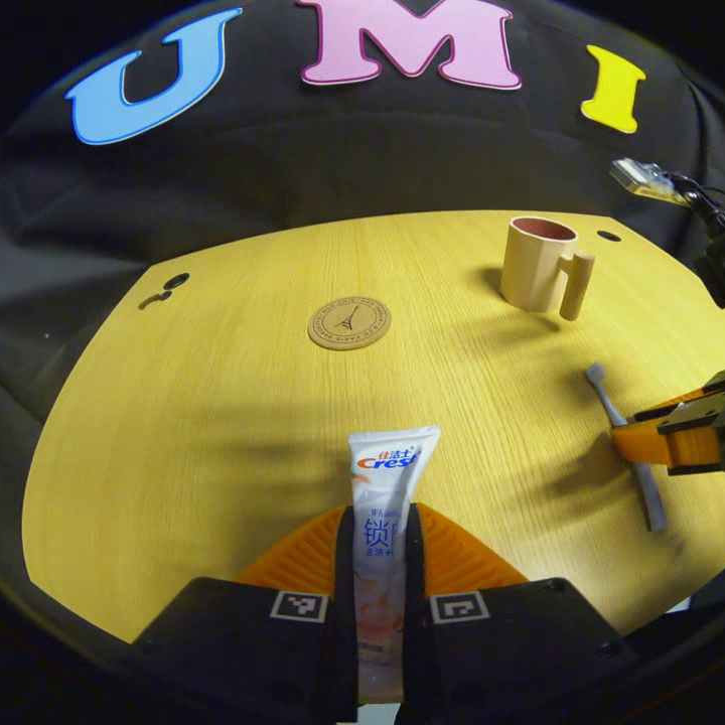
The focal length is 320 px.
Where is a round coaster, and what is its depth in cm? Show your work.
Location: (350, 320)
Edges: (309, 323), (389, 323)
Size in the image = 389 - 309 = 80 px
Actual size ~ 8.9 cm
Depth = focal length * actual size / size in the image = 320 * 8.9 / 80 = 35.6 cm
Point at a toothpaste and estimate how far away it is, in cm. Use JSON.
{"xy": [391, 454], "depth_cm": 15.3}
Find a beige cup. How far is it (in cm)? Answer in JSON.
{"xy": [543, 258], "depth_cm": 27.7}
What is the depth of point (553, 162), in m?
0.442
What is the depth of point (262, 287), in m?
0.417
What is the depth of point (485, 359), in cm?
29.5
